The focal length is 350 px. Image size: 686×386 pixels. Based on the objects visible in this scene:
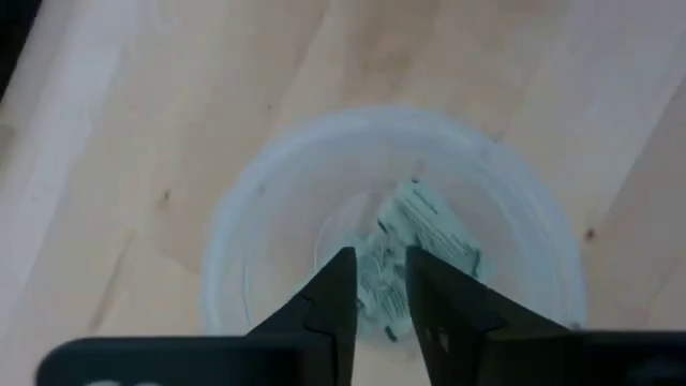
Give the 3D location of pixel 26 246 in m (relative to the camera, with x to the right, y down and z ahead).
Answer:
(-0.170, 0.026, 0.183)

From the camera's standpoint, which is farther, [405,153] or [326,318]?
[405,153]

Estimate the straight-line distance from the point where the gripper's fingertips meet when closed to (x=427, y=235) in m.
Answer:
0.027

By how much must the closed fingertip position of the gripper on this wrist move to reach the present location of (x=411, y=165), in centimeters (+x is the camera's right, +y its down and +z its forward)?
(1.6, -3.1, 2.9)

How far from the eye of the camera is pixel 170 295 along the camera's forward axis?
0.538 ft

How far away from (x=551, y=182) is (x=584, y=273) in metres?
0.036

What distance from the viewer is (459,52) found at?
141 mm

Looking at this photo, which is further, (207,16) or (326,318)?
(207,16)

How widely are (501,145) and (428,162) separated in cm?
2.9

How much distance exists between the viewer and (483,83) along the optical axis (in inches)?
5.45

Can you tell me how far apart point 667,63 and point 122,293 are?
25.1cm

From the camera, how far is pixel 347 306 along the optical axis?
0.253ft

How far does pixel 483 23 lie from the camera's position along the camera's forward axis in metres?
0.139

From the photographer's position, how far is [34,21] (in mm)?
187

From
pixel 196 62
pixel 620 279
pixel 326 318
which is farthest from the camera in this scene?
pixel 196 62

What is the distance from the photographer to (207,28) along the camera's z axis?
16.5 cm

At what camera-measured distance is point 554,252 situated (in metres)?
0.129

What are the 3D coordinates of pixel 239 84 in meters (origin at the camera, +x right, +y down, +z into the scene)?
(-0.049, -0.052, 0.160)

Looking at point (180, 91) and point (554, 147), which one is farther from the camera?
point (180, 91)

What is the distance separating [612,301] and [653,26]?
4.06 inches

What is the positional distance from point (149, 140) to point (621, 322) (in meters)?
0.215

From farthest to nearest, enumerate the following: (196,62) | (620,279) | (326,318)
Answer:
(196,62)
(620,279)
(326,318)

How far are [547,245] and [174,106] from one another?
174 millimetres

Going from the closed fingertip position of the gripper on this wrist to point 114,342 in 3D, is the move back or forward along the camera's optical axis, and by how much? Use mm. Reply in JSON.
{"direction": "back", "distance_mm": 74}

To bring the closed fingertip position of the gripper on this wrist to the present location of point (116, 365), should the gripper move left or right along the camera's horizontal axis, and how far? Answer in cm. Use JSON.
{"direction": "left", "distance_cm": 3.4}

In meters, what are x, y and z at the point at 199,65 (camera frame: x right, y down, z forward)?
(-0.070, -0.062, 0.164)

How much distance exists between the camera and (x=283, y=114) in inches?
6.11
